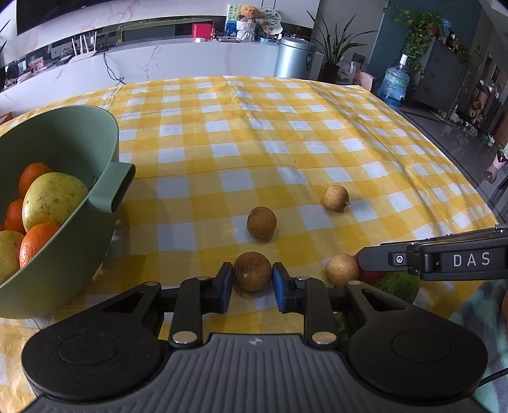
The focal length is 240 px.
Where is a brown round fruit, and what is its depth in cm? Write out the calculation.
Location: (252, 273)
Opposite edges: (250, 251), (255, 292)
Apparent span = sqrt((255 - 250)**2 + (292 - 251)**2) = 41 px
True span ~ 2.7 cm
Distance from the camera = focal length * true span / apparent span = 240 * 2.7 / 41 = 15.8 cm
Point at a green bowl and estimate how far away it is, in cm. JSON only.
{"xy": [105, 133], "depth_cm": 15.7}
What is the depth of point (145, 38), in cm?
125.0
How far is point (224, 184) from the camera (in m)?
0.228
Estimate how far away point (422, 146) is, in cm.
39.4
